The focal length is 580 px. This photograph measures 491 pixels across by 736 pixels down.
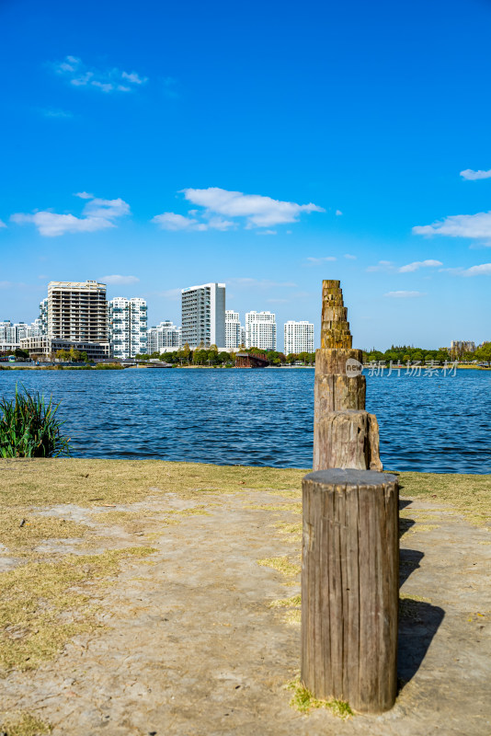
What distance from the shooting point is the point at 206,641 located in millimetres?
4254

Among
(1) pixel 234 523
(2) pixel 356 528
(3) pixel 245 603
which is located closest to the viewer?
(2) pixel 356 528

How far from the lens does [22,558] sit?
6.04 meters

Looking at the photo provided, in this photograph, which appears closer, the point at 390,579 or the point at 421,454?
the point at 390,579

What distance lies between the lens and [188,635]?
14.3 ft

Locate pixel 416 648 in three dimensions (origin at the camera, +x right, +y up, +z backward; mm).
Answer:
(1225, -2000, -4168)

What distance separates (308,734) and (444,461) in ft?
58.3

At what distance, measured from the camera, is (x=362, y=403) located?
7836 millimetres

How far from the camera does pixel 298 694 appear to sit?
3.48m

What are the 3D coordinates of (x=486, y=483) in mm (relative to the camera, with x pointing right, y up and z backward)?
(4608, -2203, -11141)

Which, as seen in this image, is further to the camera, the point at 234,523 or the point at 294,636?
the point at 234,523

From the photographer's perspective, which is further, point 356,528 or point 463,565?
point 463,565

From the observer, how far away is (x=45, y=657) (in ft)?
13.2

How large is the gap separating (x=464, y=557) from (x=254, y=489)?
4.69 meters

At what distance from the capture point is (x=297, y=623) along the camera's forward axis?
455 cm

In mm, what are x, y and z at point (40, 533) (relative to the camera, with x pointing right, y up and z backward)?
(-2476, -1997, -7062)

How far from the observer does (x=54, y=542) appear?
6707mm

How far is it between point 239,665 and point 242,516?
4212mm

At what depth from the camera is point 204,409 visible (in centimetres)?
4403

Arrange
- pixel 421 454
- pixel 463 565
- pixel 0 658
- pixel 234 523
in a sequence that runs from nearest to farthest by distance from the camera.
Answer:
pixel 0 658 < pixel 463 565 < pixel 234 523 < pixel 421 454

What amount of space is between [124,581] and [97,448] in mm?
17750

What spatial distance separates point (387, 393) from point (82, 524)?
7179 cm

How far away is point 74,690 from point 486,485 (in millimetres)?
9180
